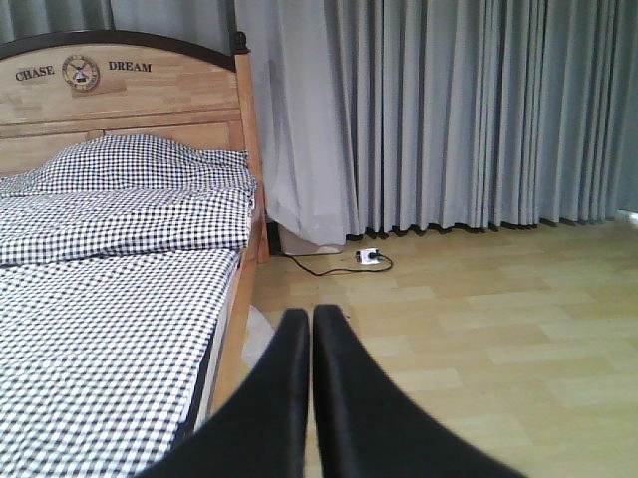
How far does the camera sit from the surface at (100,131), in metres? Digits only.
2.19
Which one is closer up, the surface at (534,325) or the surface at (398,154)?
surface at (534,325)
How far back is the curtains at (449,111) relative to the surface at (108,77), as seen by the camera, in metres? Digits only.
0.48
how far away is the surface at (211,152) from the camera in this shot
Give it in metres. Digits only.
1.96
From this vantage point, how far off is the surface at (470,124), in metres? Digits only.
2.65
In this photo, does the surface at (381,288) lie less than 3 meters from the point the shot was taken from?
yes
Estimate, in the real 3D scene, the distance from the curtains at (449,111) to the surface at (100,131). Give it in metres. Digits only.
1.72
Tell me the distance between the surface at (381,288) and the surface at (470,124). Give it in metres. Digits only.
1.06
